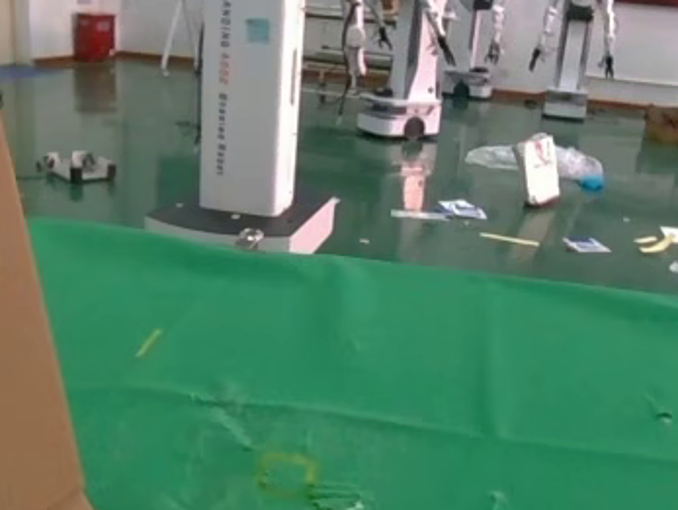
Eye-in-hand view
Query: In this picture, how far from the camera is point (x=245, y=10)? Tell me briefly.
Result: It's about 8.6ft away.
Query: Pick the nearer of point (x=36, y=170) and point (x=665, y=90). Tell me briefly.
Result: Point (x=36, y=170) is in front.
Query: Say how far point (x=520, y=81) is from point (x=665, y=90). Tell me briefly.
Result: Roughly 3.7ft.
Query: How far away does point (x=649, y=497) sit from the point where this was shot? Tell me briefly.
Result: About 1.5ft from the camera.
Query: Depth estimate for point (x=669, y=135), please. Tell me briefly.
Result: That's 17.8ft.
